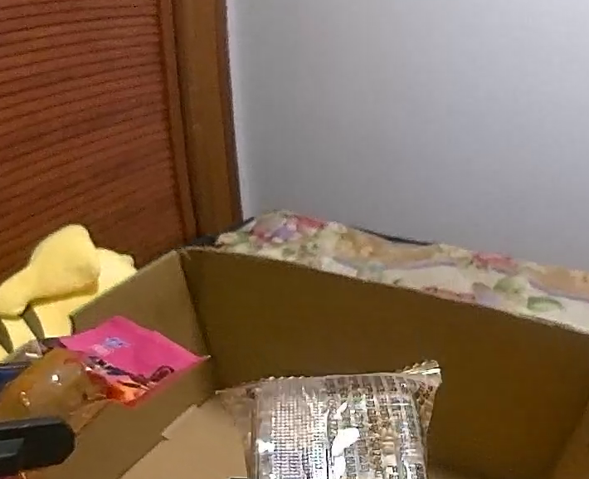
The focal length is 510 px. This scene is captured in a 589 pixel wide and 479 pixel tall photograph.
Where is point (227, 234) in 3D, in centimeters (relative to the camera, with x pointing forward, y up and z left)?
(141.3, 1.7, 18.4)

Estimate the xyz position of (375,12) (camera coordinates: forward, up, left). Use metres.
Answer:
(1.873, 0.917, -0.291)

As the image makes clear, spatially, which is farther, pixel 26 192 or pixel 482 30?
pixel 482 30

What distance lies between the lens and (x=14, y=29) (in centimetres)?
83.1

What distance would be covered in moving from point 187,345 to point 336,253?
3.178ft

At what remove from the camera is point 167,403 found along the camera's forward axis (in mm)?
364

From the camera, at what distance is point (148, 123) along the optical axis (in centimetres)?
119.8

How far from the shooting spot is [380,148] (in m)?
2.076

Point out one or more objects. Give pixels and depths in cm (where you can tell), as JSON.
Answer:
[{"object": "pink pouch", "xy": [105, 369], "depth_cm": 18.7}, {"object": "clear-wrapped cereal bar pack", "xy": [342, 476]}]

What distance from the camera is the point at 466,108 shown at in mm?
1843

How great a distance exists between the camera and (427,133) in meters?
1.954

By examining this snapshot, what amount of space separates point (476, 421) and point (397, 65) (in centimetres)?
184.1

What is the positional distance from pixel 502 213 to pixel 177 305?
70.81 inches

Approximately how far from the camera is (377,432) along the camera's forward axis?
11.1 centimetres

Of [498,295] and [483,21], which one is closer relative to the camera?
[498,295]

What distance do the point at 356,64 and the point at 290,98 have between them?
33.6cm

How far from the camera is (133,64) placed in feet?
3.701

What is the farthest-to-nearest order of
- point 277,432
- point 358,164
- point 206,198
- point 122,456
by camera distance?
1. point 358,164
2. point 206,198
3. point 122,456
4. point 277,432
